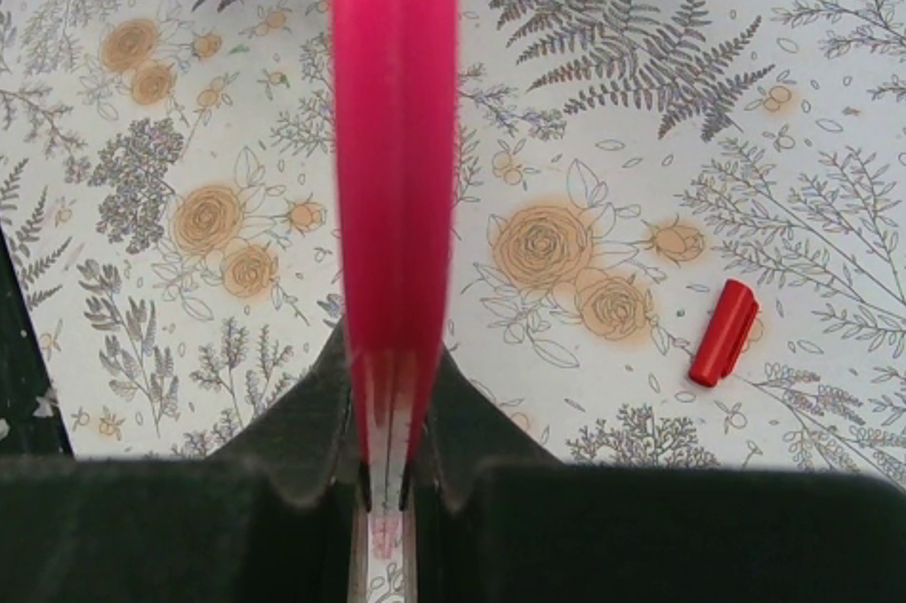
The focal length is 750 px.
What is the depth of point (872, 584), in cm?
3.1
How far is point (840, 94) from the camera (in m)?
0.32
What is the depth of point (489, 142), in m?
0.36
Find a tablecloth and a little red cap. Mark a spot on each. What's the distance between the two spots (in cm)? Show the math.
Tablecloth: pixel (779, 75), depth ≈ 33.2 cm
Little red cap: pixel (723, 332), depth ≈ 28.5 cm
Gap across the image ≈ 11.8 cm
Depth gap = 33.2 − 28.5 = 4.7 cm
Total distance = √(gap across the image² + depth gap²) = √(11.8² + 4.7²) = 12.7 cm
